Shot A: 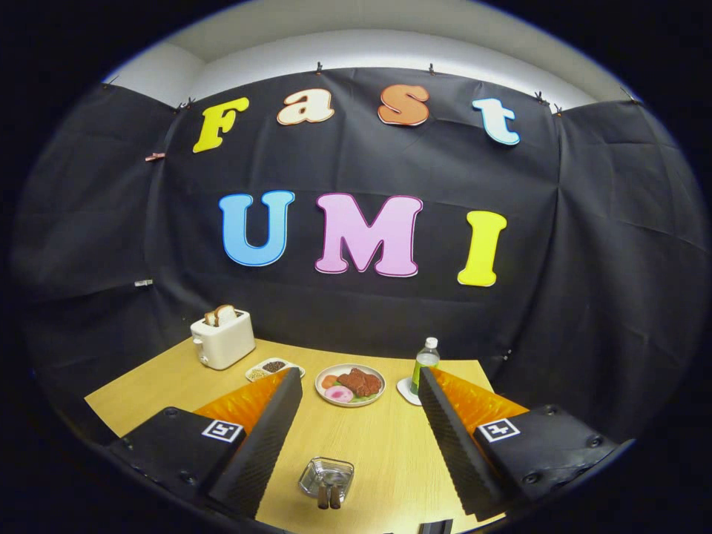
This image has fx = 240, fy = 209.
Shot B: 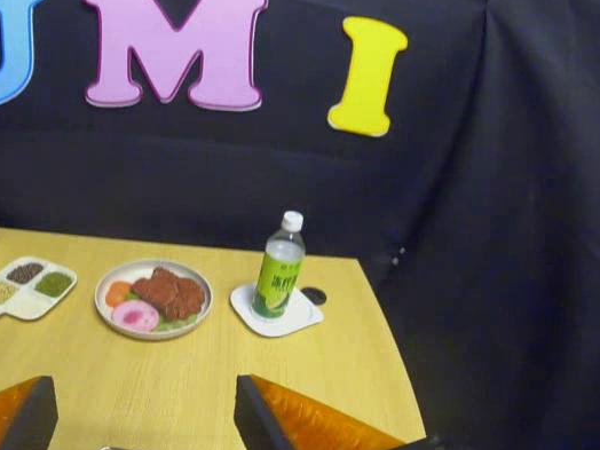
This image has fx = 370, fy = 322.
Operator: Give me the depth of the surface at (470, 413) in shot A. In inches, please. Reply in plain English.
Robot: Looking through the camera, the surface at (470, 413) in shot A is about 3.1 in away.
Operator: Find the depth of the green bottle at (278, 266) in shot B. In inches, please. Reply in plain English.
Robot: The green bottle at (278, 266) in shot B appears at a camera distance of 21.8 in.
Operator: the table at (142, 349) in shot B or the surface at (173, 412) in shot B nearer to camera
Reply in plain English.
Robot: The table at (142, 349) in shot B and the surface at (173, 412) in shot B differ in depth, and the closer of them is the surface at (173, 412) in shot B.
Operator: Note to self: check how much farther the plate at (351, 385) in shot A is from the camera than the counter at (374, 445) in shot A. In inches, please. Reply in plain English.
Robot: From the camera, the plate at (351, 385) in shot A is more distant than the counter at (374, 445) in shot A by 8.6 in.
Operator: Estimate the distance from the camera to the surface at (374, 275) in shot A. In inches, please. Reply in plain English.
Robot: The surface at (374, 275) in shot A has a depth from the camera of 32.3 in.
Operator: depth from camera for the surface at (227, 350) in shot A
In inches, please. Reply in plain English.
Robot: Along the camera's viewing axis, the surface at (227, 350) in shot A is 27.1 in out.
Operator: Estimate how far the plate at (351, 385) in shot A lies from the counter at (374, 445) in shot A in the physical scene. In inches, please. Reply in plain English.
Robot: The real-world distance between the counter at (374, 445) in shot A and the plate at (351, 385) in shot A is approximately 9.1 in.
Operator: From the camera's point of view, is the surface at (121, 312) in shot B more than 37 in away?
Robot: no
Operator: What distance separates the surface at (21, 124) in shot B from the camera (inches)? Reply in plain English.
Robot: The surface at (21, 124) in shot B is at a depth of 23.4 in.
